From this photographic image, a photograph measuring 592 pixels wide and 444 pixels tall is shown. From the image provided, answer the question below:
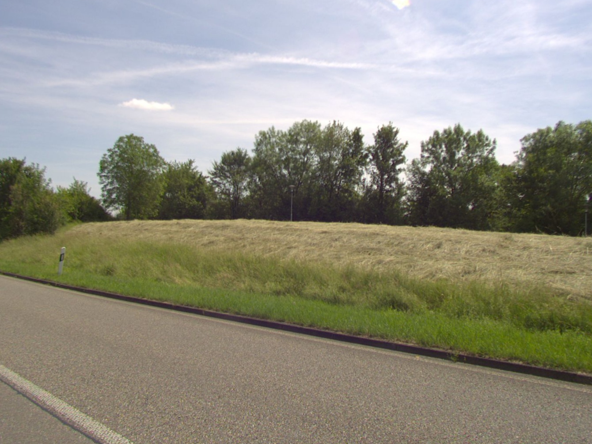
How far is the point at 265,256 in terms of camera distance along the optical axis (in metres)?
12.5

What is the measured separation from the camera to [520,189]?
34.7 metres

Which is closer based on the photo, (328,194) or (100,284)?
(100,284)

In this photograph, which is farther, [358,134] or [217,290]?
[358,134]

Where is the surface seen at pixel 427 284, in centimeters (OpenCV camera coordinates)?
(272, 126, 931)

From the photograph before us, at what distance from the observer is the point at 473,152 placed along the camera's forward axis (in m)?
39.1

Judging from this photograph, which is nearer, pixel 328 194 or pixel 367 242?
pixel 367 242

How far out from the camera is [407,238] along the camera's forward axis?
1437cm

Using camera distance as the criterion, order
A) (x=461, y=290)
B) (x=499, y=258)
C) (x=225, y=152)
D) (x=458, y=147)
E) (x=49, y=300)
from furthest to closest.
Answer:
(x=225, y=152) → (x=458, y=147) → (x=499, y=258) → (x=49, y=300) → (x=461, y=290)

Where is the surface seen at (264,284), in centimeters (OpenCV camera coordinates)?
(-83, 160, 1158)

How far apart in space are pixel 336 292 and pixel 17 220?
39349 millimetres

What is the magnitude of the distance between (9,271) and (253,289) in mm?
12214

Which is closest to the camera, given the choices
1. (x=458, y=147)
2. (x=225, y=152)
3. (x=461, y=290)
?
(x=461, y=290)

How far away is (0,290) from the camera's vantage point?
12.3 meters

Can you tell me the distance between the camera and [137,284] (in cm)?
1140

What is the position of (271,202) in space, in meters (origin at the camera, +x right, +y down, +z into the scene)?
(-3.03, -2.35, 53.32)

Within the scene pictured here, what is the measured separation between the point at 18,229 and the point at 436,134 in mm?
38778

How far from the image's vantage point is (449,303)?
8480mm

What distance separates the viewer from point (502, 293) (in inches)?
308

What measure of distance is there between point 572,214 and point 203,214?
46.5 m

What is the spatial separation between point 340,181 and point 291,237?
1188 inches

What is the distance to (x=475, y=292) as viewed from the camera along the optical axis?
27.3 feet

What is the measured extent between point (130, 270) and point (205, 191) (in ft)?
166
